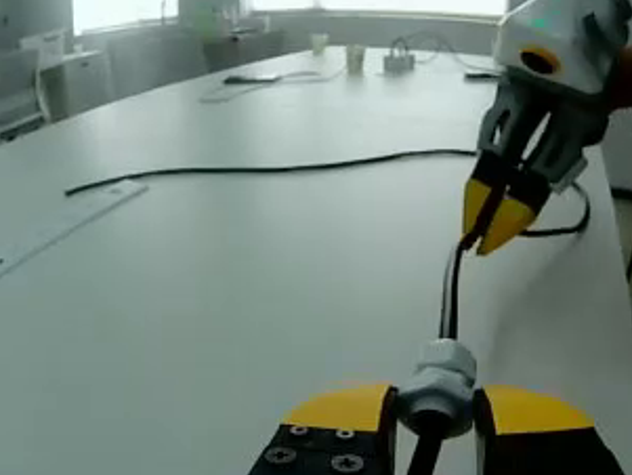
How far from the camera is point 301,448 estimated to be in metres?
0.085

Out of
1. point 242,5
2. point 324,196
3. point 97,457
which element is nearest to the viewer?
point 97,457

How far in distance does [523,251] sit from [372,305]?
0.529 ft

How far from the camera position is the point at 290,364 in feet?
0.968

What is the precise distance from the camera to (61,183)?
2.040 ft

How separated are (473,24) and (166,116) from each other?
6.117 feet

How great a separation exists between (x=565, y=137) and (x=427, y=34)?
7.592ft

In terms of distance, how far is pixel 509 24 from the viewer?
8.84 inches

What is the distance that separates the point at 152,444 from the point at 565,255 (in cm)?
37.8

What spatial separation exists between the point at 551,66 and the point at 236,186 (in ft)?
1.386

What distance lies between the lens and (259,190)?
55.5 centimetres

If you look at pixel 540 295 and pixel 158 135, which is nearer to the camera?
pixel 540 295

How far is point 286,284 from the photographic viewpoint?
0.377m

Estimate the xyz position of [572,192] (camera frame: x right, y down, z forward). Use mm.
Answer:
(319, -53, 489)

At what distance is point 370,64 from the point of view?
58.97 inches

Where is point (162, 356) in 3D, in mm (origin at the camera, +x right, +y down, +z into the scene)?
(-116, 87, 308)

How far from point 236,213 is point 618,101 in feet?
1.317

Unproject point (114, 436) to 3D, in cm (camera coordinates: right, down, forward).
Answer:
(-13.5, 12.6, 24.4)

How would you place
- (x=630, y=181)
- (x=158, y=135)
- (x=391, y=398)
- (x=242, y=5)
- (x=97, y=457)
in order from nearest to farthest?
(x=391, y=398) → (x=97, y=457) → (x=158, y=135) → (x=630, y=181) → (x=242, y=5)

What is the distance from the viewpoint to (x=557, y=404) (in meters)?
0.089

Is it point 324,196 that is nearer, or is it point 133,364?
point 133,364

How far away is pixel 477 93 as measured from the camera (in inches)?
40.29

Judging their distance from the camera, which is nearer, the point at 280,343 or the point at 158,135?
the point at 280,343
